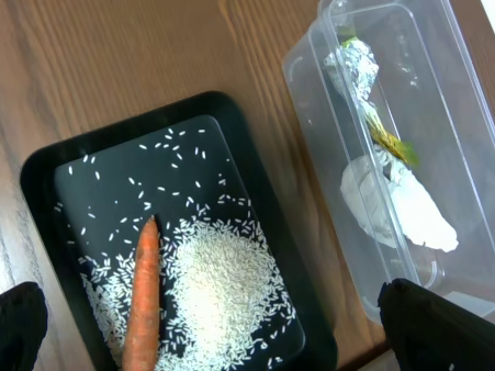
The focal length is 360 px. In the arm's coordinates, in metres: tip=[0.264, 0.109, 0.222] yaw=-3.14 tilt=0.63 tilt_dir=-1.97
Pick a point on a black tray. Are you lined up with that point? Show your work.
Black tray: pixel (206, 112)
Going straight down, the gripper lands at: (138, 242)
Offset right in the picture ≈ 0.060 m
Offset up in the picture ≈ 0.120 m
Picture right, in the arm's axes = (cos(yaw), sin(yaw)) = (cos(-3.14), sin(-3.14)) = (-1.000, -0.002)
Picture up, in the arm's axes = (-sin(yaw), cos(yaw)) = (0.002, -1.000)
Move = offset right × picture right + offset up × picture up = 0.060 × (-1.000, -0.002) + 0.120 × (0.002, -1.000) = (-0.060, -0.120) m
New position = tip + move = (0.264, 0.109) + (-0.060, -0.120) = (0.204, -0.011) m
Distance to move = √((-0.060)² + (-0.120)²) = 0.134 m
Lined up (within 0.02 m)? 0.134 ≥ 0.02, so no
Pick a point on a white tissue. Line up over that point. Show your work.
White tissue: pixel (426, 228)
Going straight down, the gripper lands at: (138, 242)
Offset right in the picture ≈ 0.272 m
Offset up in the picture ≈ 0.014 m
Picture right, in the arm's axes = (cos(yaw), sin(yaw)) = (cos(-3.14), sin(-3.14)) = (-1.000, -0.002)
Picture up, in the arm's axes = (-sin(yaw), cos(yaw)) = (0.002, -1.000)
Move = offset right × picture right + offset up × picture up = 0.272 × (-1.000, -0.002) + 0.014 × (0.002, -1.000) = (-0.272, -0.015) m
New position = tip + move = (0.264, 0.109) + (-0.272, -0.015) = (-0.008, 0.094) m
Distance to move = √((-0.272)² + (-0.015)²) = 0.272 m
Lined up before the move (within 0.02 m)? 0.272 ≥ 0.02, so no
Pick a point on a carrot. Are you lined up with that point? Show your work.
Carrot: pixel (144, 323)
Going straight down, the gripper lands at: (138, 242)
Offset right in the picture ≈ 0.007 m
Offset up in the picture ≈ -0.063 m
Picture right, in the arm's axes = (cos(yaw), sin(yaw)) = (cos(-3.14), sin(-3.14)) = (-1.000, -0.002)
Picture up, in the arm's axes = (-sin(yaw), cos(yaw)) = (0.002, -1.000)
Move = offset right × picture right + offset up × picture up = 0.007 × (-1.000, -0.002) + (-0.063) × (0.002, -1.000) = (-0.007, 0.063) m
New position = tip + move = (0.264, 0.109) + (-0.007, 0.063) = (0.257, 0.172) m
Distance to move = √((-0.007)² + 0.063²) = 0.063 m
Lined up (within 0.02 m)? 0.063 ≥ 0.02, so no
